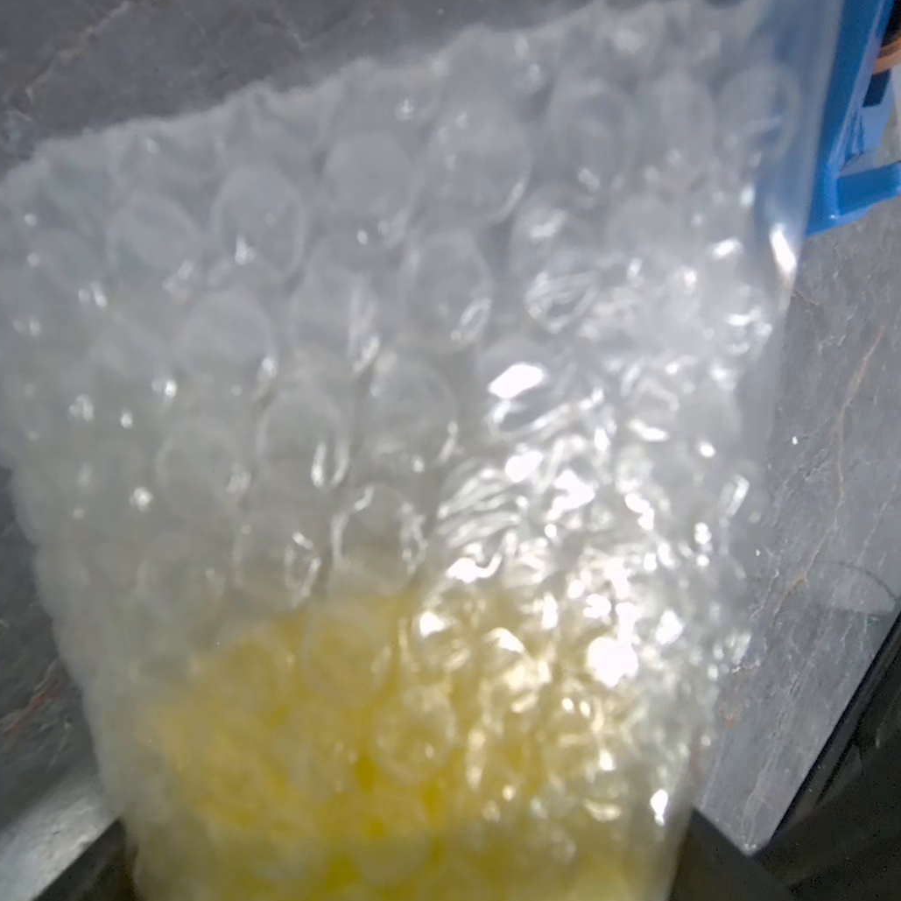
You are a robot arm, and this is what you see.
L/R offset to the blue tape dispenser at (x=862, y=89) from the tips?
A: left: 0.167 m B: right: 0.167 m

B

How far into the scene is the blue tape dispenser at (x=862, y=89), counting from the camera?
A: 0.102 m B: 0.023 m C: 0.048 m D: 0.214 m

D

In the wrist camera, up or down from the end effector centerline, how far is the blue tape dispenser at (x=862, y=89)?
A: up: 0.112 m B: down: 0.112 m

A

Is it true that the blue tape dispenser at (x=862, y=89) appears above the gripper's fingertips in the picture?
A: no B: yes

B

